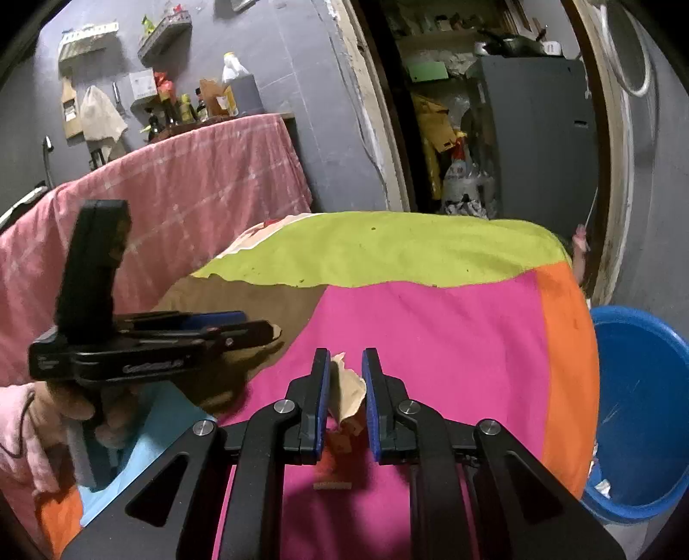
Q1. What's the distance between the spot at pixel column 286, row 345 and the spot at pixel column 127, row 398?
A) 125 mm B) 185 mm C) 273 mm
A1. A

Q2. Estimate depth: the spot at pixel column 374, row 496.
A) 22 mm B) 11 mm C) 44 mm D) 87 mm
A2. D

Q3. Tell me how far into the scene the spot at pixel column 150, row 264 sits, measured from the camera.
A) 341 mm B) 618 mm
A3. A

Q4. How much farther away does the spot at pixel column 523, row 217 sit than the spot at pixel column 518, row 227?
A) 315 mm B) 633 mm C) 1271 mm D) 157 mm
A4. B

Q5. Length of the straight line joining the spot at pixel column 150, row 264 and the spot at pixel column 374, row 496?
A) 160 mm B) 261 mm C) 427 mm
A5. C

